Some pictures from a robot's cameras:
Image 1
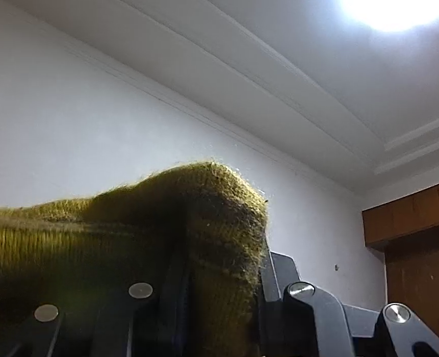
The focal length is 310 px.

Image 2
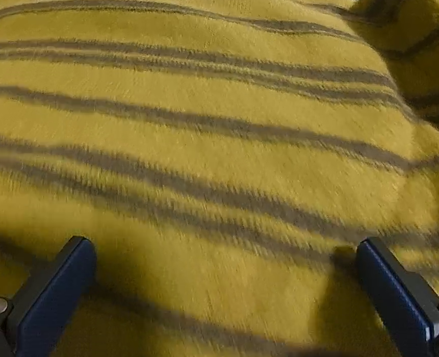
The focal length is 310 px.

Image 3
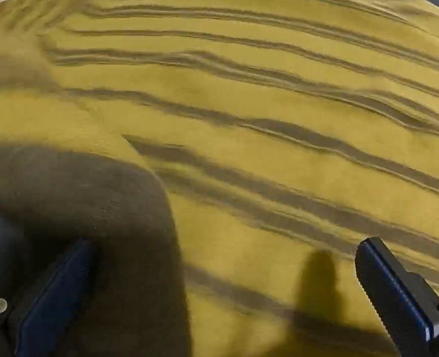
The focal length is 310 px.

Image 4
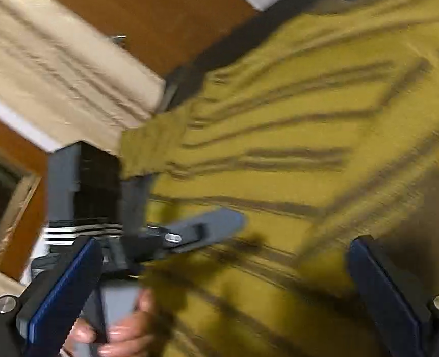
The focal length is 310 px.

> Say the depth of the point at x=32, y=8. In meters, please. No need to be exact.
1.0 meters
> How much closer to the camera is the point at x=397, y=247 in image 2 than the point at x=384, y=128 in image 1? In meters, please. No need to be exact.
3.0 meters
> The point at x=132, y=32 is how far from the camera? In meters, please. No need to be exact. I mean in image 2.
0.2 meters
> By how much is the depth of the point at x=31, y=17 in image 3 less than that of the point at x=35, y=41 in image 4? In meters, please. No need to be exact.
0.7 meters
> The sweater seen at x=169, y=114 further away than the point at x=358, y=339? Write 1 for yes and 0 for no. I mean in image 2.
1
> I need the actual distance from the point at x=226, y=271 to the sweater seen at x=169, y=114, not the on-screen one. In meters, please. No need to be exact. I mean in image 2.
0.1 meters
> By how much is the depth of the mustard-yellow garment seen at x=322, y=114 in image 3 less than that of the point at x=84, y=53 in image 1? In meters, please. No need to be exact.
1.9 meters
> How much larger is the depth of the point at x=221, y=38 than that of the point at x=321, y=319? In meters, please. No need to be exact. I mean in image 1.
2.2 meters
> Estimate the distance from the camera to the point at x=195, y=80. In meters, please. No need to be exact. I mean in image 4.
0.6 meters
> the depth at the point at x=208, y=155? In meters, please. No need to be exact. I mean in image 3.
0.2 meters
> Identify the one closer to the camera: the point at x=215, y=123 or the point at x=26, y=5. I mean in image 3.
the point at x=215, y=123
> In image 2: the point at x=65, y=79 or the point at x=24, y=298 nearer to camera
the point at x=24, y=298
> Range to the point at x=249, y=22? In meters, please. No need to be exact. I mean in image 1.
2.1 meters
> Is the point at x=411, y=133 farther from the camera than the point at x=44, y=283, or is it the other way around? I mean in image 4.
the point at x=411, y=133
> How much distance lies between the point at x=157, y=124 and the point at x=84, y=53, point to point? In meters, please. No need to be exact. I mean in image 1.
0.8 meters
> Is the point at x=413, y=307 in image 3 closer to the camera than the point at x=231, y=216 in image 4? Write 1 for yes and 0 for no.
1
